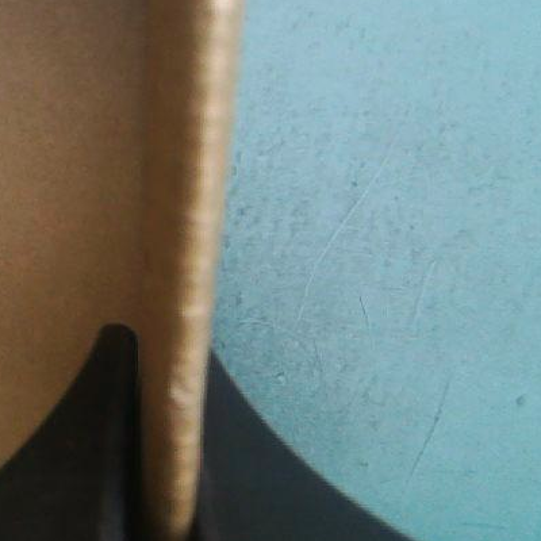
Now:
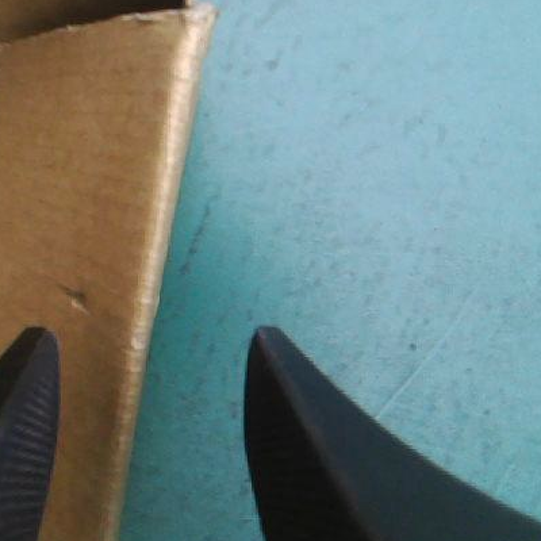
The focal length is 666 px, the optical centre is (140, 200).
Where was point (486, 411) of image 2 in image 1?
[411, 226]
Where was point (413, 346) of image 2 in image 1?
[354, 184]
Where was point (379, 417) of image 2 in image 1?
[335, 237]
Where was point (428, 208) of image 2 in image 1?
[356, 84]
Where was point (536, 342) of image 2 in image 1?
[441, 174]
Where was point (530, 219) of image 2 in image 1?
[429, 87]
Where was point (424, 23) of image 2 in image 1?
out of view
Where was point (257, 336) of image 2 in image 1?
on the gripper
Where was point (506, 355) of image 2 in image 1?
[421, 184]
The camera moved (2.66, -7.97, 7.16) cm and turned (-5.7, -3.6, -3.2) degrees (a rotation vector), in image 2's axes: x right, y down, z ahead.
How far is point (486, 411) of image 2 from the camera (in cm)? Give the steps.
Match in image 1: (411, 226)
Lens distortion: small
Corrected for the turn = (411, 226) rotated by (5.7, 3.6, 3.2) degrees = (461, 176)
Parallax in y = 176 − 411 = -235 px
Pixels from centre = 176 − 200 = -24 px
Depth = (focal length × move down − pixels from centre × move ahead) / parallax = (666 × (-7.97) − (-24) × 7.16) / (-235) = (-5308.02 − (-171.84)) / (-235) = -5136.18 / (-235) = 21.9 cm
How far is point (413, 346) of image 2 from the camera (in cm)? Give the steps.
Match in image 1: (354, 184)
Lens distortion: small
Corrected for the turn = (354, 184) rotated by (5.7, 3.6, 3.2) degrees = (405, 130)
Parallax in y = 130 − 346 = -216 px
Pixels from centre = 130 − 200 = -70 px
Depth = (focal length × move down − pixels from centre × move ahead) / parallax = (666 × (-7.97) − (-70) × 7.16) / (-216) = (-5308.02 − (-501.2)) / (-216) = -4806.82 / (-216) = 22.3 cm
